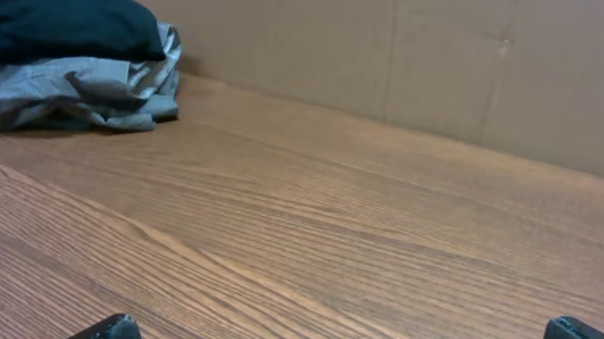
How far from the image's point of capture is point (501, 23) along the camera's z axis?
52.8 cm

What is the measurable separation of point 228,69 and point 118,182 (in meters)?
0.355

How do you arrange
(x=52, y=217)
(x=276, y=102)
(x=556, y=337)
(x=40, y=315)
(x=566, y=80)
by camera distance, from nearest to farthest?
(x=556, y=337) → (x=40, y=315) → (x=52, y=217) → (x=566, y=80) → (x=276, y=102)

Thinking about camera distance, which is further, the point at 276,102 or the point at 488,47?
the point at 276,102

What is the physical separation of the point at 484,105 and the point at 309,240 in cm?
34.0

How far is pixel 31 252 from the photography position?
1.253 ft

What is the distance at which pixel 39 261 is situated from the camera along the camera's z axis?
0.372 metres

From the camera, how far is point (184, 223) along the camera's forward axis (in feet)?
1.385

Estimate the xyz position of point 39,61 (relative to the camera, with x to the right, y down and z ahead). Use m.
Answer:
(-0.318, -0.131, 0.554)

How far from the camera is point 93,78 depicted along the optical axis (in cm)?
54.6

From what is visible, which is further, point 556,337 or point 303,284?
point 303,284

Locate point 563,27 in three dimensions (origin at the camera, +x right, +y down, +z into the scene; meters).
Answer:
(0.316, -0.173, 0.495)

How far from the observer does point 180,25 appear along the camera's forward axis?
788 mm

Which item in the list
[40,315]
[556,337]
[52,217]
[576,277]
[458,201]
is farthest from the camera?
[458,201]

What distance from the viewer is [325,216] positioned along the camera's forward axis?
436 mm

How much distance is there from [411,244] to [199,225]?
0.664 ft

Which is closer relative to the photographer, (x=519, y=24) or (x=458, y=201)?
(x=458, y=201)

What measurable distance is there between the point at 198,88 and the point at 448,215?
1.637ft

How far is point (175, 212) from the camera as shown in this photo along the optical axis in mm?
437

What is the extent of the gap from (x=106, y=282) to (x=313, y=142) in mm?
321

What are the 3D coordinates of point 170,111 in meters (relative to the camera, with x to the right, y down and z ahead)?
(-0.182, -0.080, 0.621)

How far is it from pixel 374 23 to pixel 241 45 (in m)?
0.241

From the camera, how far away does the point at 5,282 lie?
13.79 inches
